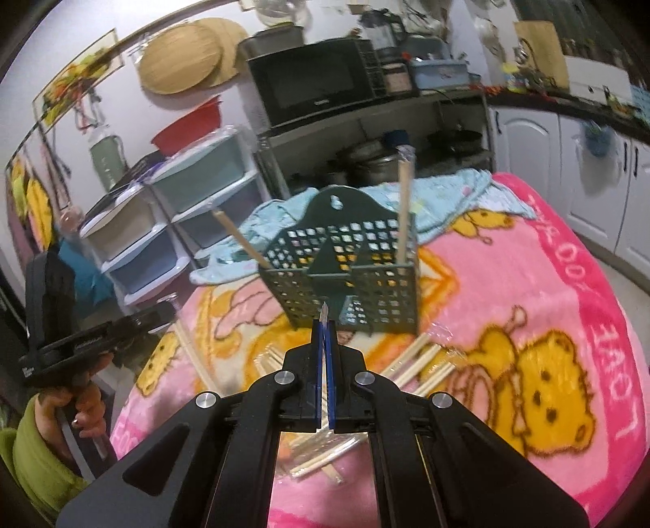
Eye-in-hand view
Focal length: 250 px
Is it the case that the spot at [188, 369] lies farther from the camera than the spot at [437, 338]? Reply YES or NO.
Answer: YES
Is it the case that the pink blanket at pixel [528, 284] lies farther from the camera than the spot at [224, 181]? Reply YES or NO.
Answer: NO
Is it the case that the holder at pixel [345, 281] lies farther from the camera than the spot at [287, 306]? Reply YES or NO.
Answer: NO
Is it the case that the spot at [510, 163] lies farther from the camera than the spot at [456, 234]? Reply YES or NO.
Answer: YES
